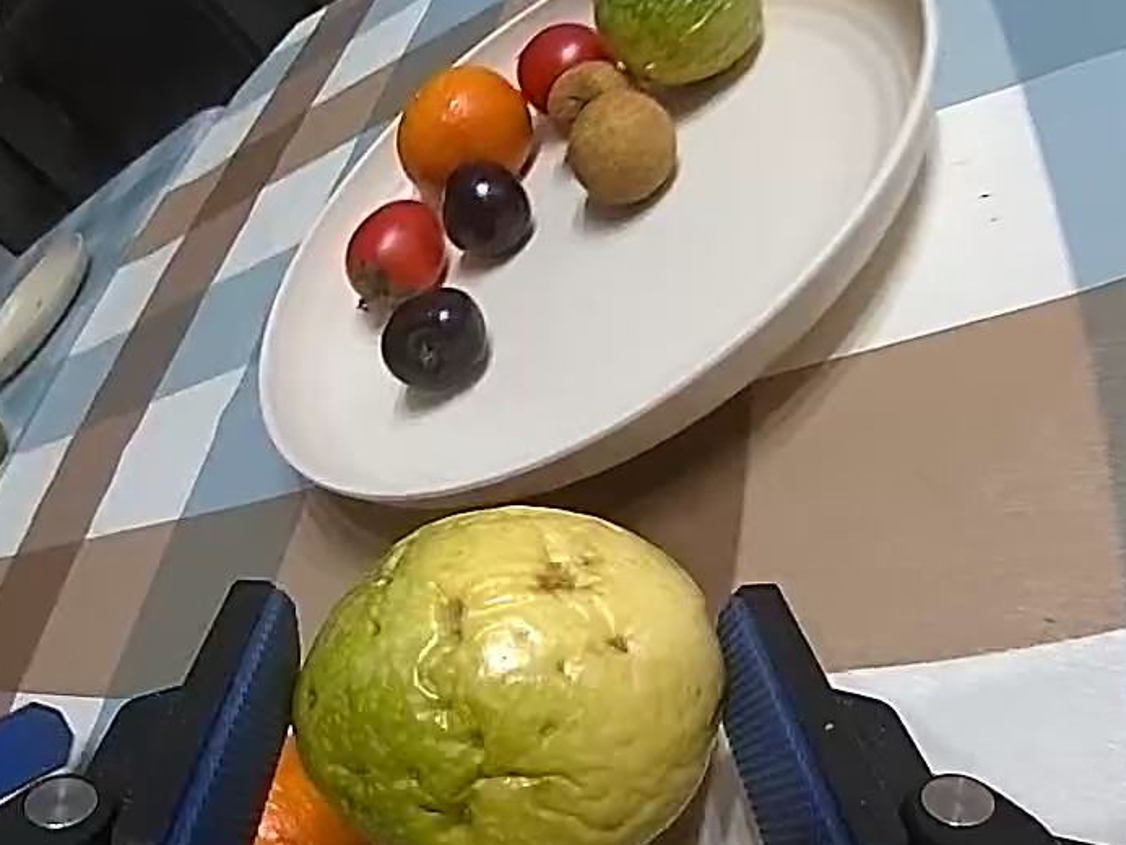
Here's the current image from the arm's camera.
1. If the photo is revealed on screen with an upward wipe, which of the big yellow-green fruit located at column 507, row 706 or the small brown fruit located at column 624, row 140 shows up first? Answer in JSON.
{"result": "the big yellow-green fruit"}
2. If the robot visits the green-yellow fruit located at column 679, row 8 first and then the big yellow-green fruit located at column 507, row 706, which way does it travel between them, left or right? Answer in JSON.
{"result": "left"}
